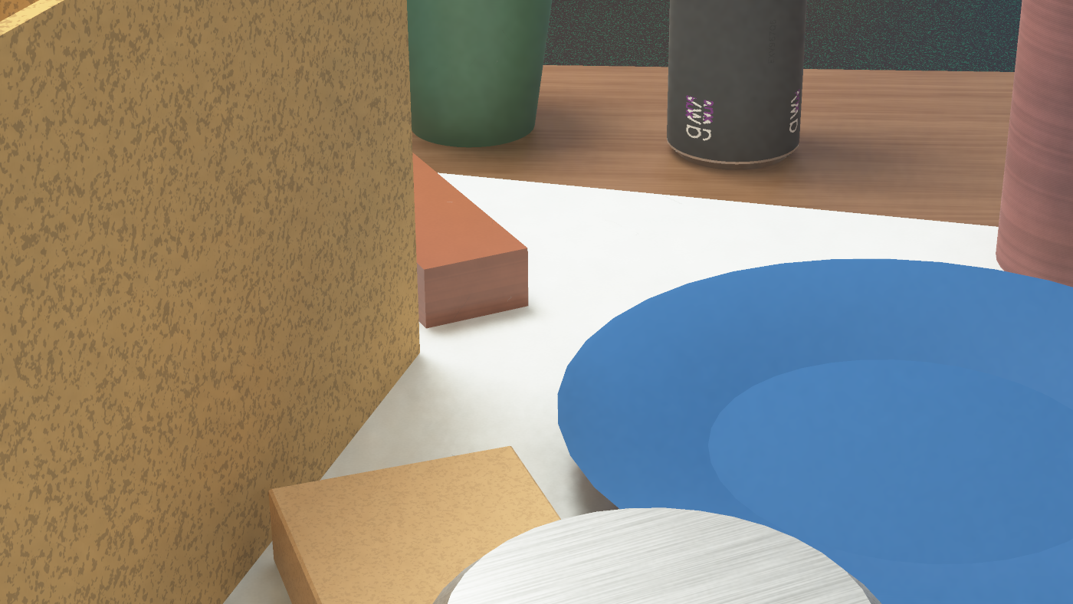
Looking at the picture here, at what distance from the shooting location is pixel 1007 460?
54.2 centimetres

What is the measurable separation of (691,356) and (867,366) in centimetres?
5.6

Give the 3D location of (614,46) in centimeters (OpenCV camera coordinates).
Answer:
(13.3, -43.6, 328.4)

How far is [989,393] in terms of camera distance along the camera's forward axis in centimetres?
57.8

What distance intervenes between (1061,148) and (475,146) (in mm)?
249

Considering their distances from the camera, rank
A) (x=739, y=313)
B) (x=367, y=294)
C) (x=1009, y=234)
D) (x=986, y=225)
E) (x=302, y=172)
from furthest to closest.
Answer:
(x=986, y=225), (x=1009, y=234), (x=739, y=313), (x=367, y=294), (x=302, y=172)

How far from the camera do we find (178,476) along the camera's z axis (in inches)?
17.92

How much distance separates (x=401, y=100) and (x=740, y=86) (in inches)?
8.15

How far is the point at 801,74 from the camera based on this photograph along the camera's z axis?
2.471 ft

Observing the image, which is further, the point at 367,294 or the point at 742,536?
the point at 367,294

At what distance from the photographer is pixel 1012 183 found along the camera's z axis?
652 millimetres

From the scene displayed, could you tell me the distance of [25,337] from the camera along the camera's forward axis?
0.381 metres

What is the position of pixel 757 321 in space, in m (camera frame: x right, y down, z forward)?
(0.069, 0.006, 0.605)

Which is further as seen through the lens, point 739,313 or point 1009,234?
point 1009,234

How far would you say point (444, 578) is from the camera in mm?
458

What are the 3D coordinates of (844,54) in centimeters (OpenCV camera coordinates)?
(51.7, -41.7, 323.7)

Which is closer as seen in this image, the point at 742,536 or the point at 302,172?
the point at 742,536

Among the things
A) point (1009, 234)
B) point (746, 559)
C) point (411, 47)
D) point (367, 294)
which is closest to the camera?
point (746, 559)

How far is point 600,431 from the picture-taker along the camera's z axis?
535 mm

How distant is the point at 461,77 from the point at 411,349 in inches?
7.47

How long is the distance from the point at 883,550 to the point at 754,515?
3.6 cm

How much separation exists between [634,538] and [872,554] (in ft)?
0.662

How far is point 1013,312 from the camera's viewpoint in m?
0.605
